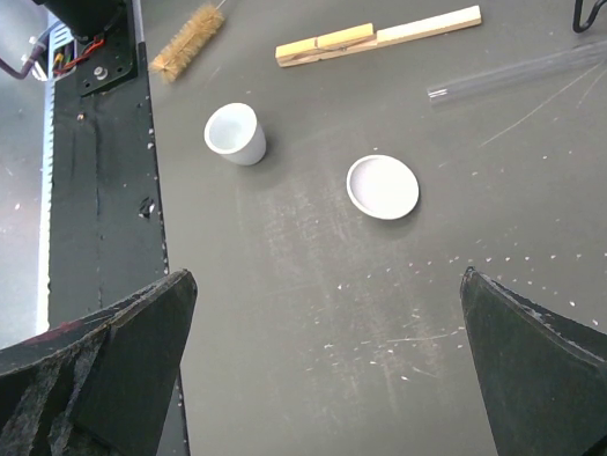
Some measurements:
(1) What side-to-side motion aligns the claw with the small white round dish located at column 380, row 184 (millimeters)? Digits only. Positive means right.
Solution: 35
(2) If you want to line up with the brush located at column 172, row 60, is it a left or a right move?
Solution: left
(3) Figure out whether the wooden stick located at column 466, row 17 lies left or right of the hand.
Solution: right
(4) What depth does the camera see the wooden stick located at column 466, row 17 at (millimeters)? Digits only.
Solution: 364
(5) Tell me the along-axis distance from the gripper's tips to the small white round dish located at column 380, row 184. Use millimeters. Digits only.
Solution: 154
(6) Please tell me the depth of the brush located at column 172, row 60 as seen from the camera. Use millimeters. Digits only.
Solution: 439
